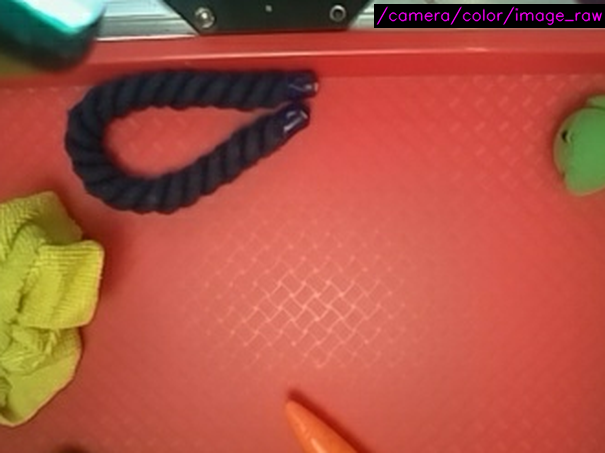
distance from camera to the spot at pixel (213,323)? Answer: 29.5 centimetres
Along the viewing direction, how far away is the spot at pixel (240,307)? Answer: 29.4 centimetres
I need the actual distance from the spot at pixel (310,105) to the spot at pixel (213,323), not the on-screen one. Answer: 11.4 centimetres
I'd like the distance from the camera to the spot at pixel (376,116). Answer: 28.0 centimetres
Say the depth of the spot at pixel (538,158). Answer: 27.9 centimetres
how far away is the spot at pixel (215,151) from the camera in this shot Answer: 27.6 centimetres
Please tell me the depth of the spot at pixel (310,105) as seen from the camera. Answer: 28.0 centimetres
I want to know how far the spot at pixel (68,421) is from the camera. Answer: 30.6 centimetres
